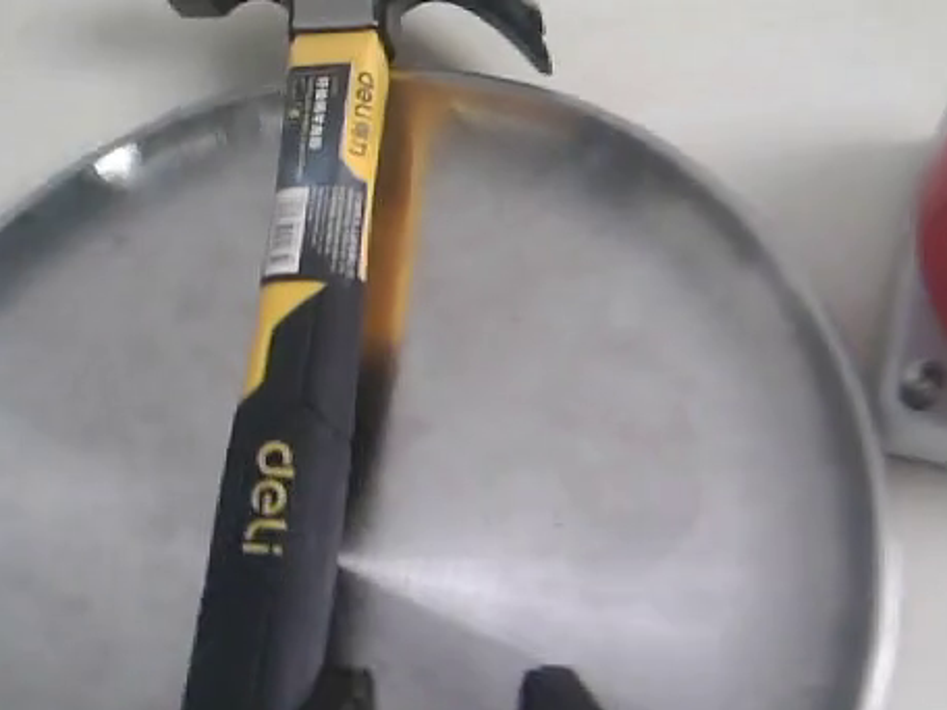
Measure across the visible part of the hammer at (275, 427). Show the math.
True span ≈ 2.9 cm
Endpoints: (232, 421), (352, 439)
Apparent span = √((352 - 232)² + (439 - 421)²) = 121 px
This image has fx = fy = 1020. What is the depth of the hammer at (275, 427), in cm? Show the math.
Distance from the camera = focal length · true span / apparent span = 1020 · 2.9 / 121 = 24.4 cm
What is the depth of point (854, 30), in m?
0.281
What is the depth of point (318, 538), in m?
0.236
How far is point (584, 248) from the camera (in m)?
0.269
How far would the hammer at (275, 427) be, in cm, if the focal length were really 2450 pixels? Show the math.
Distance from the camera = focal length · true span / apparent span = 2450 · 2.9 / 121 = 58.7 cm
